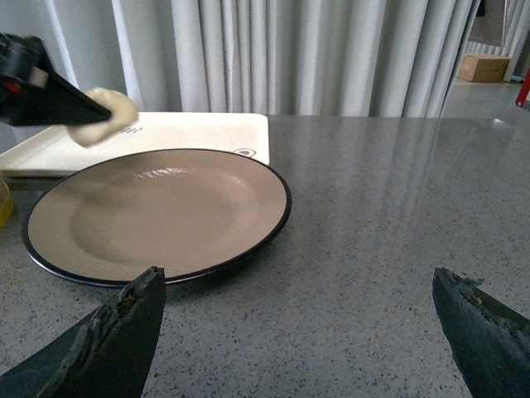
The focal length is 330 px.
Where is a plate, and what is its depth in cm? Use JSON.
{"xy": [186, 211], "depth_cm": 33.6}
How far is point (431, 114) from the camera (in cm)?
72.0
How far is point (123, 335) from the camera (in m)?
0.076
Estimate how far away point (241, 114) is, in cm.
71.5
